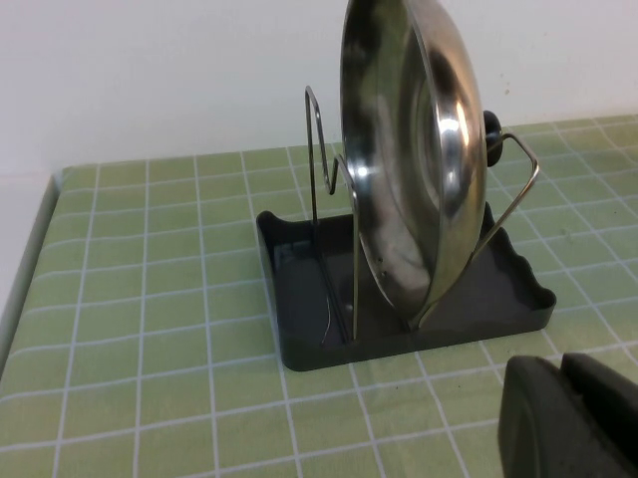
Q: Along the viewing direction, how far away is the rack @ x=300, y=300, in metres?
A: 0.481m.
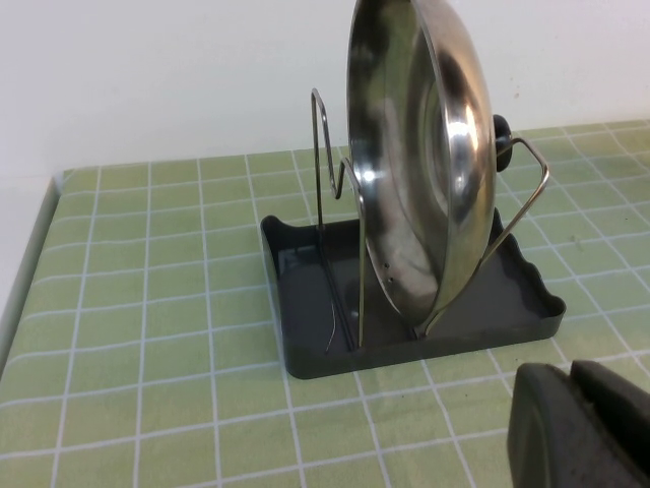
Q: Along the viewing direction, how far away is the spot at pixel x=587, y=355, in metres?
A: 0.442m.
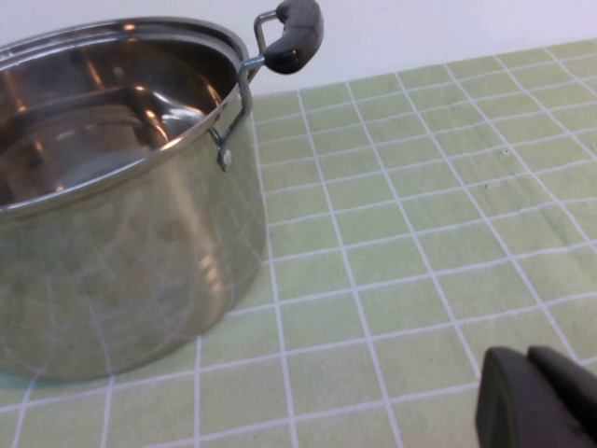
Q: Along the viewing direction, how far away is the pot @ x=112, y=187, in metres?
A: 0.252m.
